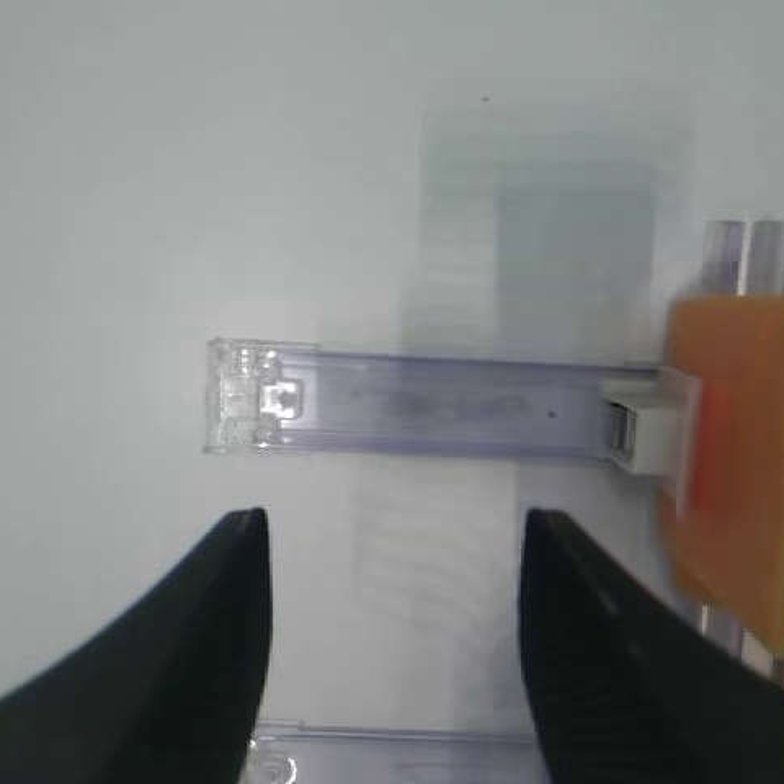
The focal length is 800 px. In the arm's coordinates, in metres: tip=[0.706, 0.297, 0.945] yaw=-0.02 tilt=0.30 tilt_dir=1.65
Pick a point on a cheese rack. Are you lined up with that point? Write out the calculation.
Cheese rack: at (422, 402)
Spot straight below the gripper: (402, 400)
Offset right in the picture ≈ 0.007 m
Offset up in the picture ≈ -0.001 m
Picture right, in the arm's axes = (cos(yaw), sin(yaw)) = (cos(-0.02), sin(-0.02)) = (1.000, -0.020)
Picture up, in the arm's axes = (-sin(yaw), cos(yaw)) = (0.020, 1.000)
Move = offset right * picture right + offset up * picture up = 0.007 * (1.000, -0.020) + (-0.001) * (0.020, 1.000) = (0.007, -0.001) m
New position = tip + move = (0.706, 0.297) + (0.007, -0.001) = (0.713, 0.296) m
Distance to move = sqrt(0.007^2 + (-0.001)^2) = 0.007 m
Lined up (within 0.02 m)? 0.007 < 0.02, so yes
